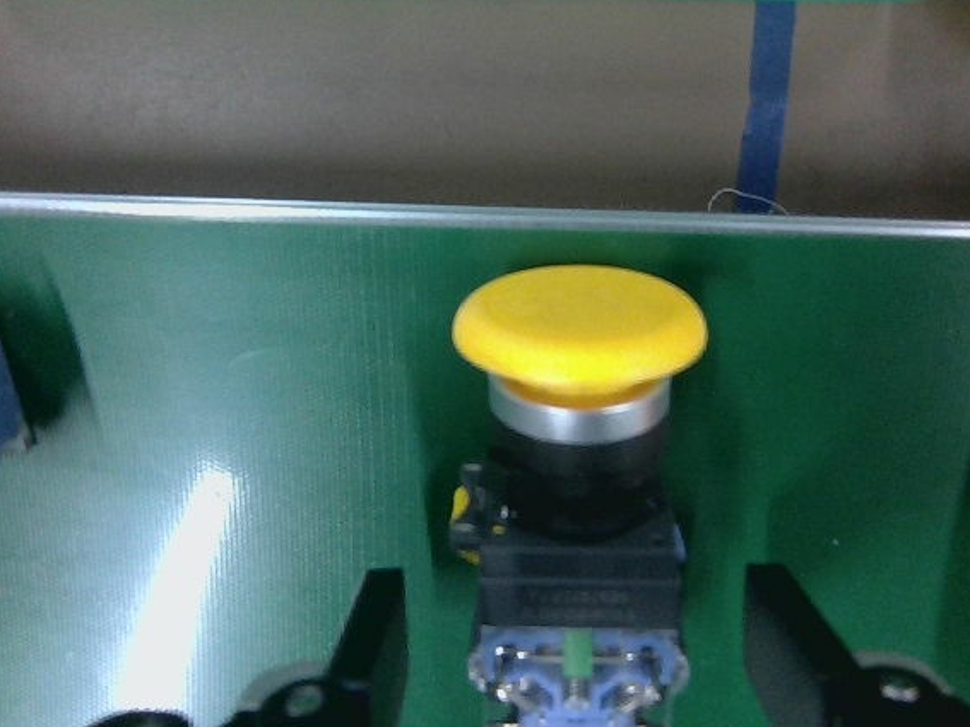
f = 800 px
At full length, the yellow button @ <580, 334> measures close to 43 millimetres.
